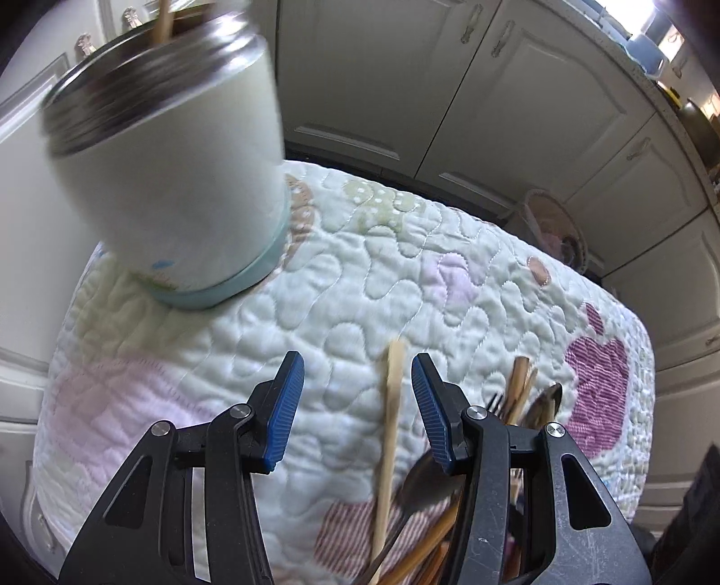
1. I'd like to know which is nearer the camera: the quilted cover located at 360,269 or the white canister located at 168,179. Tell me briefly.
The white canister is nearer.
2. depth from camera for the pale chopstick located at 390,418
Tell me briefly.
That's 130mm.
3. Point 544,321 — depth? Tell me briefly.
About 167mm.
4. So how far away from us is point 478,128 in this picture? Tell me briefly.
The depth is 563mm.
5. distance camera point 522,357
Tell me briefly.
About 156mm.
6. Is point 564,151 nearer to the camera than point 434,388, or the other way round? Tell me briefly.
Point 434,388 is in front.
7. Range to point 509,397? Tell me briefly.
Its depth is about 144mm.
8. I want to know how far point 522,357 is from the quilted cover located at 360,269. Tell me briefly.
Somewhere around 120mm.
